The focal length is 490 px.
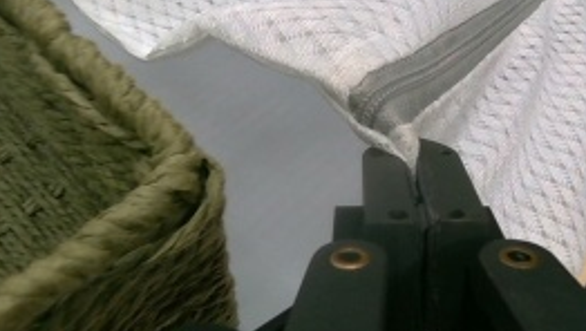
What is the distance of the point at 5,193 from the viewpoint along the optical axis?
0.20m

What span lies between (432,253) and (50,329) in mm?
58

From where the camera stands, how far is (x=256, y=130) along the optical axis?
228 millimetres

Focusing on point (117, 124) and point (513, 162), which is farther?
point (513, 162)

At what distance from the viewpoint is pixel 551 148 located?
0.18 meters

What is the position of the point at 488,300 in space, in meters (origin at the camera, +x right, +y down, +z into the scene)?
(0.028, 0.020, 0.067)

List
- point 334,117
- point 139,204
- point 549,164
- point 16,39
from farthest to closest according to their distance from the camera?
point 334,117 → point 549,164 → point 16,39 → point 139,204

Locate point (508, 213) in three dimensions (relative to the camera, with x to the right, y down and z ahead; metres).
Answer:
(0.075, 0.017, 0.161)

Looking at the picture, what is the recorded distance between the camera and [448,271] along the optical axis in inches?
3.10

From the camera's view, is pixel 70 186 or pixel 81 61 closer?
pixel 81 61

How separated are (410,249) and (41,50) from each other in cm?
7.0

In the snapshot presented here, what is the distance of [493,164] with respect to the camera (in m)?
0.17

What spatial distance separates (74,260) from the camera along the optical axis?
65mm

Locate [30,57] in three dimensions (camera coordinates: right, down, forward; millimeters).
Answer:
(-46, -19, 91)

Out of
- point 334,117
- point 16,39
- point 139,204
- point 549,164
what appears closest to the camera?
point 139,204

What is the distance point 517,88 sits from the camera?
19.4 cm

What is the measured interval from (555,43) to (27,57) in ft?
0.70

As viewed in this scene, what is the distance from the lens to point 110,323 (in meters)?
0.09

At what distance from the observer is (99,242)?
2.62 inches

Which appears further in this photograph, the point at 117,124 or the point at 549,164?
the point at 549,164

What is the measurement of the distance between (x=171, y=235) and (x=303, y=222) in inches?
5.29

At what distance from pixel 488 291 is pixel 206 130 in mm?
176
